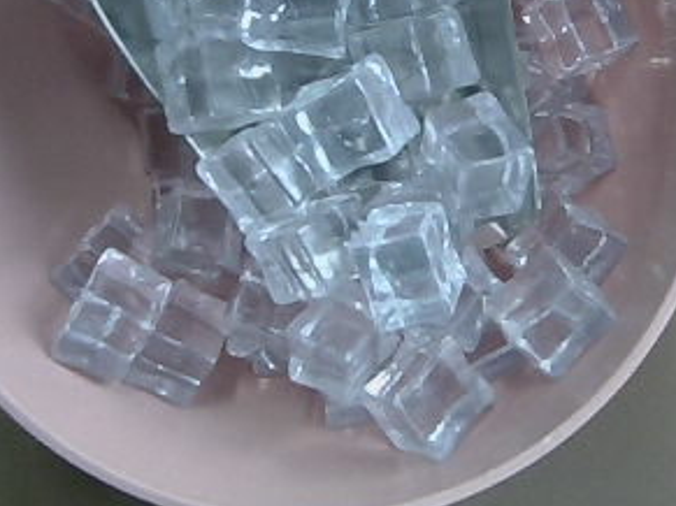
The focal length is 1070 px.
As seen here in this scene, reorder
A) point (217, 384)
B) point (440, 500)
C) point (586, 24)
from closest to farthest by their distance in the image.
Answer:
point (440, 500) → point (586, 24) → point (217, 384)

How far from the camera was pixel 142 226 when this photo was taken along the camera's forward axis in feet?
1.041

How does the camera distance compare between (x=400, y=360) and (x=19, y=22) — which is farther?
(x=19, y=22)

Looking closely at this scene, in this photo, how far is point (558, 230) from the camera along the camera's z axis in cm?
27.6

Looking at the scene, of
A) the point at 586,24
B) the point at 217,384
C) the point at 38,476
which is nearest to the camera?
the point at 586,24

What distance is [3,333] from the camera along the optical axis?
27.7 centimetres

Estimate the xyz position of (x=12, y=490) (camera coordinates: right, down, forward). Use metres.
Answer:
(-0.104, 0.076, 0.366)

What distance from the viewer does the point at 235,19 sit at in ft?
0.859

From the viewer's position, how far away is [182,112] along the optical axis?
0.873 ft

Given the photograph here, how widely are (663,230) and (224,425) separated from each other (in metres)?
0.128

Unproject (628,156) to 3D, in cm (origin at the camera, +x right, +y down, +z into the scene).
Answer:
(8.2, -2.7, 29.5)

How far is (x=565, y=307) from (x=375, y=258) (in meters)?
0.053

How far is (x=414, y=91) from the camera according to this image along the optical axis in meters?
0.258

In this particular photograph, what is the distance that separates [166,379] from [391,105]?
0.099 m

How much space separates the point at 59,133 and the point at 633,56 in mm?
166

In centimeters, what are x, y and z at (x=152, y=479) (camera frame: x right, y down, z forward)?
(-4.3, 5.3, 26.6)

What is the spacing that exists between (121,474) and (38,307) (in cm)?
5.7

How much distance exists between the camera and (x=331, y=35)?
25.8 centimetres

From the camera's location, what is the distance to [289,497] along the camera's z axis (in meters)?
0.272

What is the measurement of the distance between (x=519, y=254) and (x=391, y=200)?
38 mm

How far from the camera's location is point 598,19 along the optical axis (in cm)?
28.7

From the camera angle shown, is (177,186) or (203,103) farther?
(177,186)

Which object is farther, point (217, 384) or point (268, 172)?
point (217, 384)
